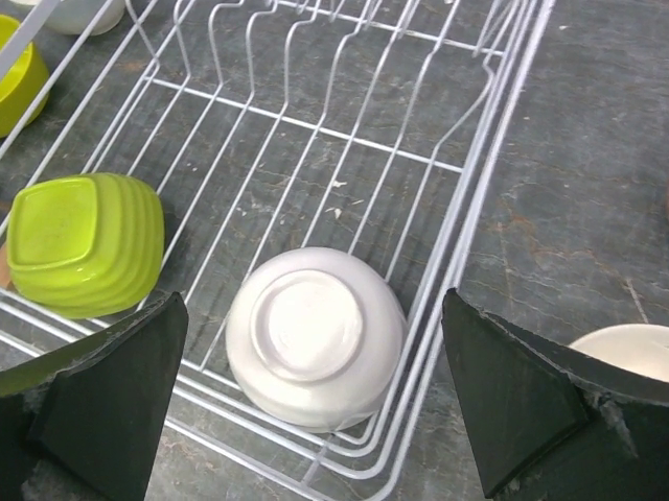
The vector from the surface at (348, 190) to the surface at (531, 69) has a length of 18.1 cm.
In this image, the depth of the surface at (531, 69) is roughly 37.0 cm.
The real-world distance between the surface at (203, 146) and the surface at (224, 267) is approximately 11.0 cm.
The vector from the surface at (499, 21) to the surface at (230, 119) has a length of 24.2 cm.
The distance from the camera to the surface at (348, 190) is 34.6 cm.
